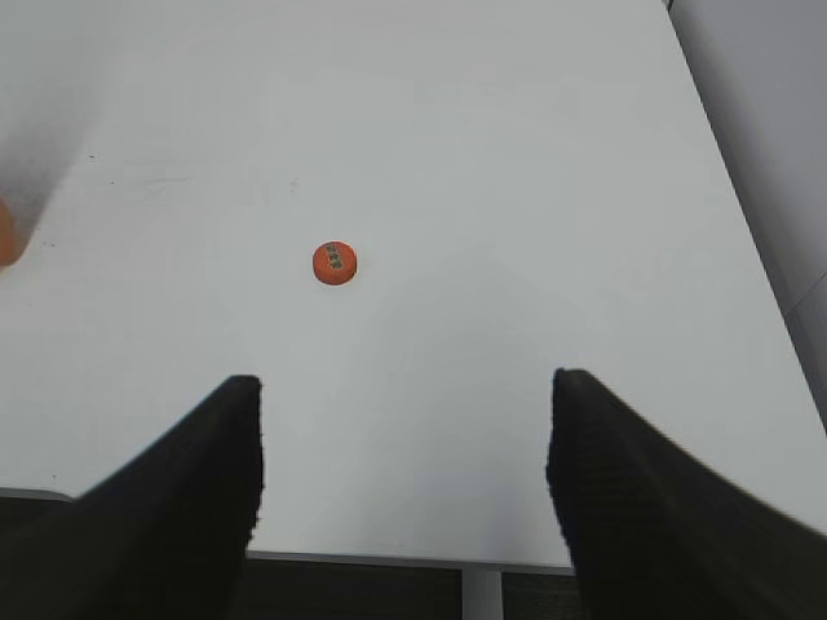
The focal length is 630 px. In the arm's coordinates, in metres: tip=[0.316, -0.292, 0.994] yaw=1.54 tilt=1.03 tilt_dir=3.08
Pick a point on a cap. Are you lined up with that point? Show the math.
Cap: pixel (335, 262)
Going straight down, the gripper lands at: (375, 608)
Error right in the picture: about -0.031 m
Error up in the picture: about 0.204 m
Picture right, in the arm's axes = (cos(yaw), sin(yaw)) = (cos(1.54), sin(1.54)) = (0.031, 1.000)
Picture up, in the arm's axes = (-sin(yaw), cos(yaw)) = (-1.000, 0.031)
Move = error right * picture right + error up * picture up = -0.031 * (0.031, 1.000) + 0.204 * (-1.000, 0.031) = (-0.205, -0.025) m
Goal = tip + move = (0.316, -0.292) + (-0.205, -0.025) = (0.111, -0.317) m
Distance to move = sqrt((-0.205)^2 + (-0.025)^2) = 0.207 m
Lined up (within 0.02 m)? 0.207 >= 0.02, so no
